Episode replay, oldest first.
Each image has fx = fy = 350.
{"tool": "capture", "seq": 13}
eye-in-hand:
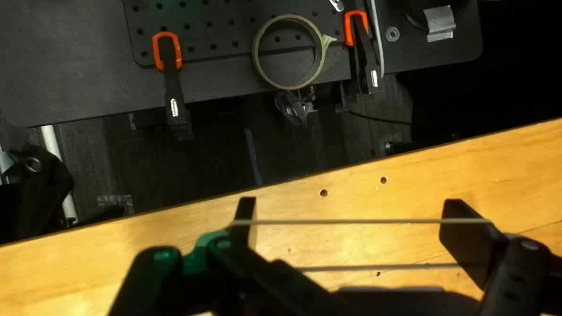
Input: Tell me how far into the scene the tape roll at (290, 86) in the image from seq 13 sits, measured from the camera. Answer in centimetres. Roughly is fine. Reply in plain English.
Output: The distance from the camera to the tape roll at (290, 86) in the image from seq 13 is 45 centimetres.
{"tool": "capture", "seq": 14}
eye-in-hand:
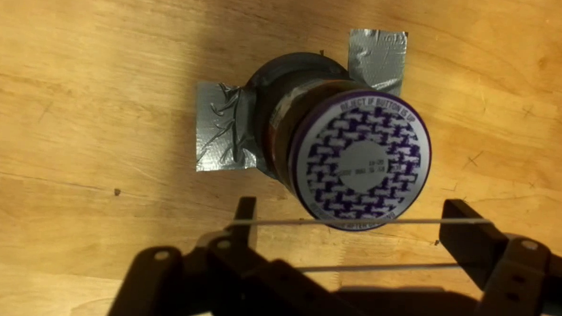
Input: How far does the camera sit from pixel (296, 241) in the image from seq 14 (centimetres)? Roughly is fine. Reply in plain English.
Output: The z-distance from the camera to pixel (296, 241) in the image from seq 14 is 31 centimetres.
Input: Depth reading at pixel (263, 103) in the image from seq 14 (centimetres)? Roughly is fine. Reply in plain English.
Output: The distance from the camera to pixel (263, 103) in the image from seq 14 is 24 centimetres.
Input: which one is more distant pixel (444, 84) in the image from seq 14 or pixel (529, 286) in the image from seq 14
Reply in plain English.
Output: Between pixel (444, 84) in the image from seq 14 and pixel (529, 286) in the image from seq 14, the more distant from the lens is pixel (444, 84) in the image from seq 14.
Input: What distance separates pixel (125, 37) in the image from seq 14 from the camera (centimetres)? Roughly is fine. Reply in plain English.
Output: The range from the camera to pixel (125, 37) in the image from seq 14 is 24 centimetres.
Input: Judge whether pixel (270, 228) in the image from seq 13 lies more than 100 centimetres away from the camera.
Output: no
